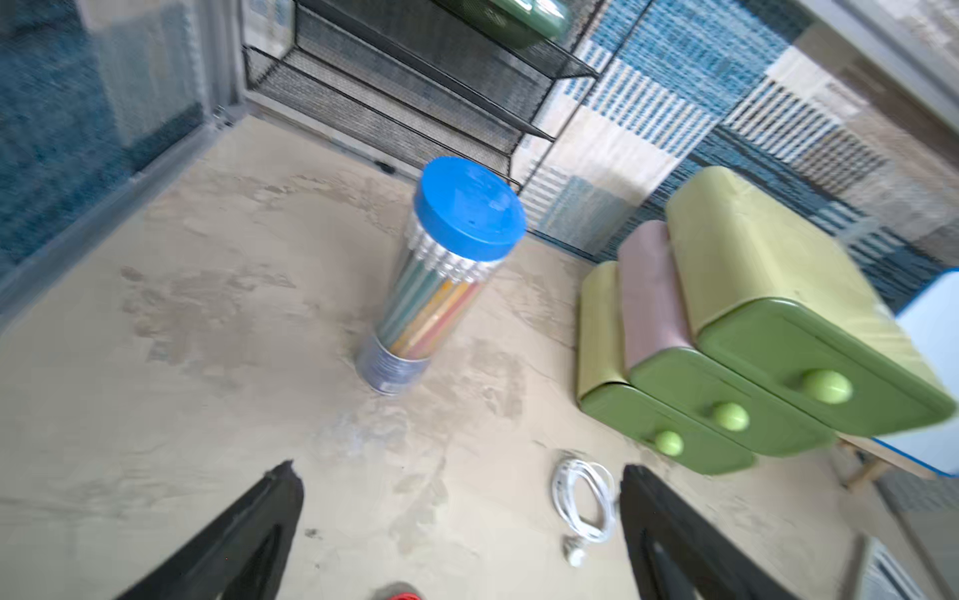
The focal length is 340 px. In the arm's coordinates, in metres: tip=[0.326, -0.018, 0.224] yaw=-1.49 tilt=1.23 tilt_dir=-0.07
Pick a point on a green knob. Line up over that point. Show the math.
Green knob: at (827, 386)
Spot straight below the gripper: (346, 561)
Error right in the image: about 0.315 m
Error up in the image: about 0.097 m
Image right, in the arm's axes = (cos(yaw), sin(yaw)) = (cos(-1.49), sin(-1.49)) = (0.081, -0.997)
Image up, in the arm's axes = (-sin(yaw), cos(yaw)) = (0.997, 0.081)
Move = error right * image right + error up * image up = 0.315 * (0.081, -0.997) + 0.097 * (0.997, 0.081) = (0.122, -0.306) m
Goal = tip + move = (0.326, -0.018) + (0.122, -0.306) = (0.448, -0.324) m
Distance to move = sqrt(0.122^2 + (-0.306)^2) = 0.329 m
Lined up before the move (within 0.02 m)? 0.329 >= 0.02, so no
